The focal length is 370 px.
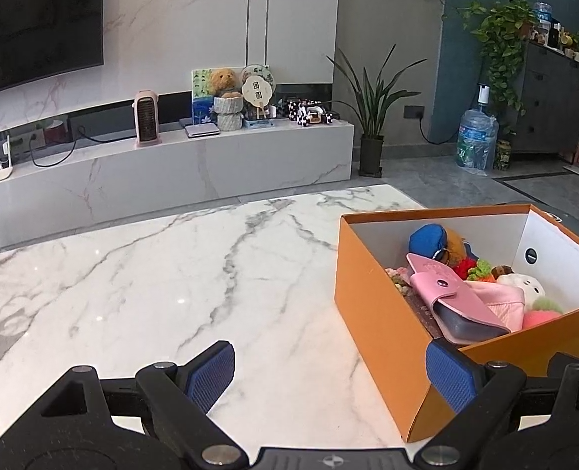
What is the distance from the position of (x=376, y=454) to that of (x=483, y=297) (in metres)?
0.322

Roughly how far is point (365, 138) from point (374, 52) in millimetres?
561

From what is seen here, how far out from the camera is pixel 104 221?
5.211ft

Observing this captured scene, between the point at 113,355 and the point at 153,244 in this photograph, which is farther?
the point at 153,244

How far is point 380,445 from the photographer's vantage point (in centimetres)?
28.2

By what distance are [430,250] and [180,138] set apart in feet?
4.815

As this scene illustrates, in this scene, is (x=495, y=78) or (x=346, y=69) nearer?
(x=346, y=69)

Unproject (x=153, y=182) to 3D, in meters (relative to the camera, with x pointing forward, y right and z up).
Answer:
(1.606, -0.618, 0.239)

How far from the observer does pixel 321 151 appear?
186.3 cm

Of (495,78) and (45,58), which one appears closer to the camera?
(45,58)

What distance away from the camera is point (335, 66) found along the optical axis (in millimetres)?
1955

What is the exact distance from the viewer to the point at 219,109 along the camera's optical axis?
5.560 feet

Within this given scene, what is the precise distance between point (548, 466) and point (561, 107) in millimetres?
3361

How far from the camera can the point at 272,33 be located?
1.739m

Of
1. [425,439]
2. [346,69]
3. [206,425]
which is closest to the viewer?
[206,425]

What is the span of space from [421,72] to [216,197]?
5.007 feet

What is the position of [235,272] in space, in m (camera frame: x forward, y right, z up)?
(0.519, -0.075, -0.052)

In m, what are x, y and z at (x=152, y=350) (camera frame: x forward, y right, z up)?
(0.386, -0.155, -0.126)

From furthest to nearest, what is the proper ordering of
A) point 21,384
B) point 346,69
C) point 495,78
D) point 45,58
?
point 495,78 → point 346,69 → point 45,58 → point 21,384

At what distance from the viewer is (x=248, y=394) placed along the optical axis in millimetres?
336

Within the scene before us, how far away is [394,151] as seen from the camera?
2.365 m

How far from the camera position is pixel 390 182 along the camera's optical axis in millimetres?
2004

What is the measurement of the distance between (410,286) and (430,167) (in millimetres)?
2139
